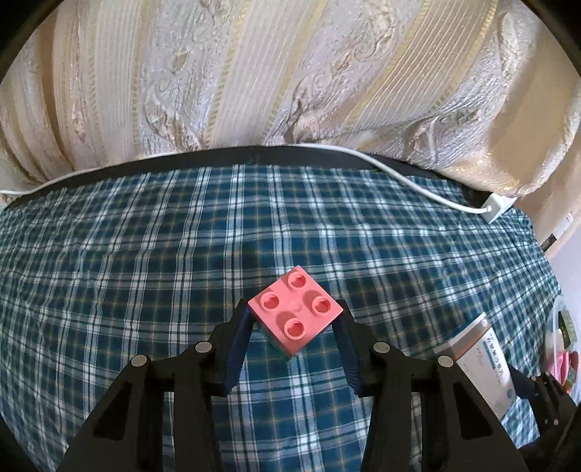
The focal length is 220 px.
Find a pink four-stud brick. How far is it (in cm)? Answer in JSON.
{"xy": [293, 308], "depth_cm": 9.6}
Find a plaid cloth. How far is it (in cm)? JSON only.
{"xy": [116, 269], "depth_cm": 14.0}
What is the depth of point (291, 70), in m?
0.174
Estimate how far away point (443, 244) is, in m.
0.203
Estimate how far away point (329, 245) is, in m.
0.181
